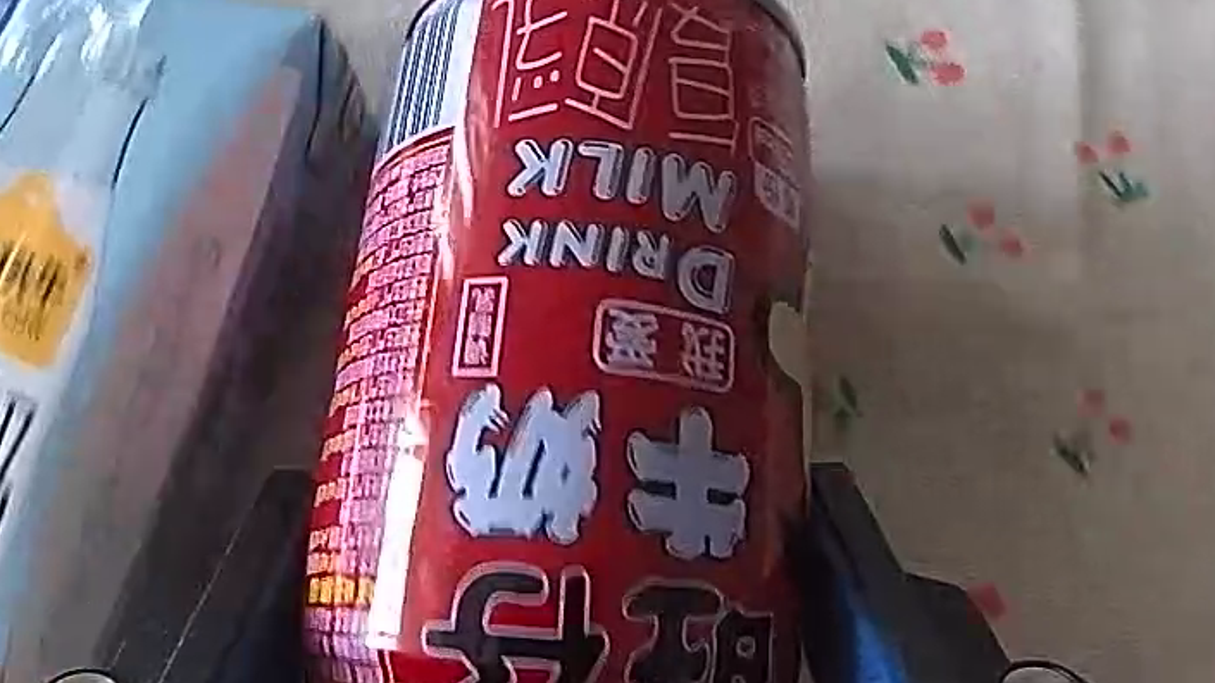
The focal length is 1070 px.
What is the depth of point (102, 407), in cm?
11.2
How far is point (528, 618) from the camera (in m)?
0.09
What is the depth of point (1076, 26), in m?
0.15
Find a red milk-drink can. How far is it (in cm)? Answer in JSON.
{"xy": [557, 485], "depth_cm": 8.9}
